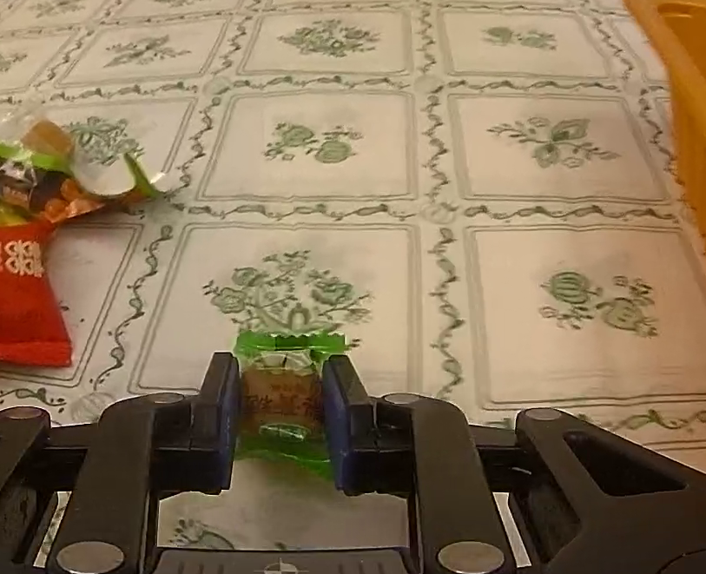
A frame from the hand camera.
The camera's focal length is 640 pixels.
<question>Need depth of the green-wrapped candy at (286, 401) from the camera. Answer in metres. No need to be exact. Tell me briefly.</question>
<answer>Looks like 0.13 m.</answer>
<question>From the camera, how far is the surface at (597, 247), in metres? No need to be exact. Tell me briefly.</question>
<answer>Close to 0.21 m.</answer>
<question>Which is more close to camera, the surface at (326, 181) or the surface at (399, 267)? Tell me briefly.</question>
<answer>The surface at (399, 267) is nearer.</answer>
<question>How long would a straight line from the surface at (492, 335) to the green-wrapped candy at (286, 401) be, in metres? No need to be exact. Tell me briefly.</question>
<answer>The distance is about 0.08 m.</answer>
<question>Estimate depth: the surface at (65, 178). Answer in metres. No need to be exact. Tell me briefly.</question>
<answer>Close to 0.22 m.</answer>
<question>Can you tell how far the surface at (478, 116) is from the camera, in metres? No need to be exact. Tell me briefly.</question>
<answer>The depth is 0.27 m.</answer>
